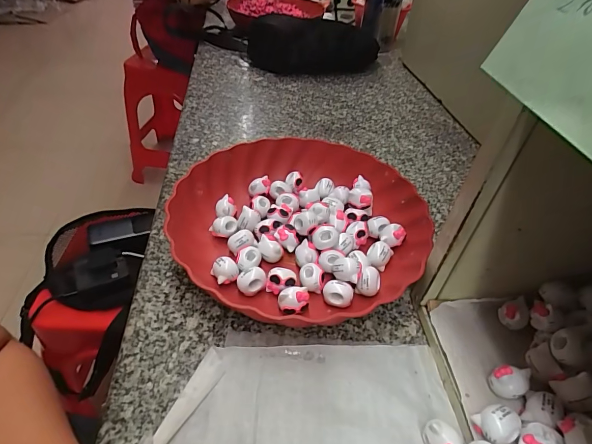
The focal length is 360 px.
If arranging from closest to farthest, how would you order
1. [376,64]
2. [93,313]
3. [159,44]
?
[93,313]
[376,64]
[159,44]

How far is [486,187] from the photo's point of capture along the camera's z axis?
222mm

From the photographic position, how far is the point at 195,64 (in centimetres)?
74.2

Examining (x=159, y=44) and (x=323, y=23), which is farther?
(x=159, y=44)

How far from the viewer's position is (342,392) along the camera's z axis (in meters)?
0.263

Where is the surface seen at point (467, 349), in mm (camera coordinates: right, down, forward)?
(130, 97, 275)

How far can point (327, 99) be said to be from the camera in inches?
25.55

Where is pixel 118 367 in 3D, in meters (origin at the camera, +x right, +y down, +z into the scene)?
(-0.133, 0.109, 0.272)

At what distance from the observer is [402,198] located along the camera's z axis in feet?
1.275

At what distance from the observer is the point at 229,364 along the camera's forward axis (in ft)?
0.894

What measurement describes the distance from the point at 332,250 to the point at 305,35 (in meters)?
0.518

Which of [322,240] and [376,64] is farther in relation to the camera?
[376,64]

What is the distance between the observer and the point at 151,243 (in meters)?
0.364

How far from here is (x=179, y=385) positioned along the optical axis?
0.264 metres

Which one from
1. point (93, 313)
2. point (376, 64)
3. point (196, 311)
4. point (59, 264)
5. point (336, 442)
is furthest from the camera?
point (376, 64)

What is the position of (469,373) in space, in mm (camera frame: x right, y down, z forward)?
(126, 110, 263)

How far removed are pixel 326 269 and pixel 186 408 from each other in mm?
160

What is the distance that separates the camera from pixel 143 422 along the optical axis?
24.4 centimetres

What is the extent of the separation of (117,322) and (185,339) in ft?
1.113

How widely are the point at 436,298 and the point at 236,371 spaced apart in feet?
0.558

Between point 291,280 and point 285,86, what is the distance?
1.569 ft

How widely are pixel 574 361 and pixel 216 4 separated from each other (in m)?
1.202

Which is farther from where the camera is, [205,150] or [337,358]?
[205,150]
